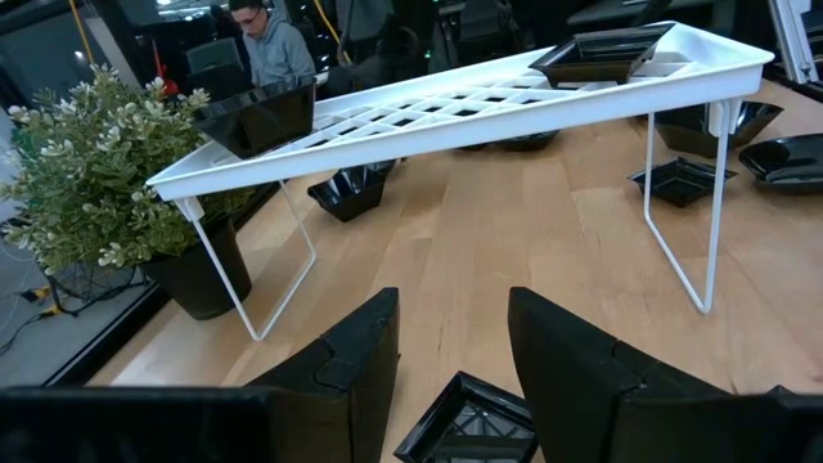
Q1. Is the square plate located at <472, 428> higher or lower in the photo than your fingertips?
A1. lower

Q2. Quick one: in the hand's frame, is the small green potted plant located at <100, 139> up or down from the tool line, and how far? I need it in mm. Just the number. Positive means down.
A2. -21

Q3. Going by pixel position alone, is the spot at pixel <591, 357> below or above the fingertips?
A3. below

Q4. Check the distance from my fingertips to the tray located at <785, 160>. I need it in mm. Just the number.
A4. 379

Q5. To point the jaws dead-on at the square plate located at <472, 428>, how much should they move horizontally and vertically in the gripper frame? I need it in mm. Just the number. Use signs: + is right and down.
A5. 21, 121

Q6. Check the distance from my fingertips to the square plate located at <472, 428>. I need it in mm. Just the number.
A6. 147

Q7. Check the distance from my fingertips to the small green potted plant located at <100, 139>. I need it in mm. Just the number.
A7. 296

